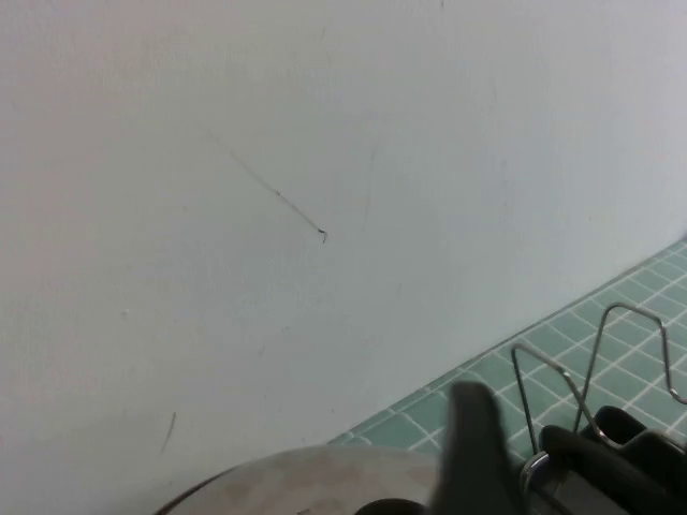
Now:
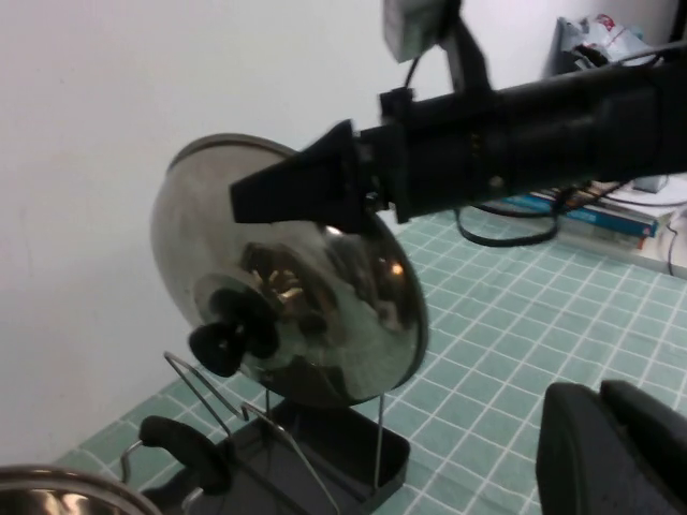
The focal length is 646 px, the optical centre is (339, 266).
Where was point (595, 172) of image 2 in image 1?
moved
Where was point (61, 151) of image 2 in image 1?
[433, 115]
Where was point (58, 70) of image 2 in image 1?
[458, 20]
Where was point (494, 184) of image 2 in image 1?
moved
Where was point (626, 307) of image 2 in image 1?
out of view
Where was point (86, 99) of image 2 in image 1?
[469, 58]
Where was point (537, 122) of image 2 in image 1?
moved
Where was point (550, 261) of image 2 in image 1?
out of view
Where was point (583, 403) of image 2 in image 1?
on the gripper
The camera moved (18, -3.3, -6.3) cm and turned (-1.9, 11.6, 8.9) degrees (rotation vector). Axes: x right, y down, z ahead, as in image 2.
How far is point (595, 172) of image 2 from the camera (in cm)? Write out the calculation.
Same point in image 1: it moved, so can't triangulate
Depth by eye ≈ 30.8 cm
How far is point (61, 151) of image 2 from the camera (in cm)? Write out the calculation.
Same point in image 1: (433, 115)
Lens distortion: small
Corrected for the turn = (433, 115) rotated by (1.9, -11.6, -8.9) degrees = (276, 90)
Disparity in x = 276 - 61 = 215 px
Pixels from centre = 276 - 339 = -63 px
Depth = (focal length * move right - pixels from centre * move ahead) / disparity = (646 * 18 - (-63) * (-6.3)) / 215 = (11628 - 396.9) / 215 = 11231.1 / 215 = 52.2 cm
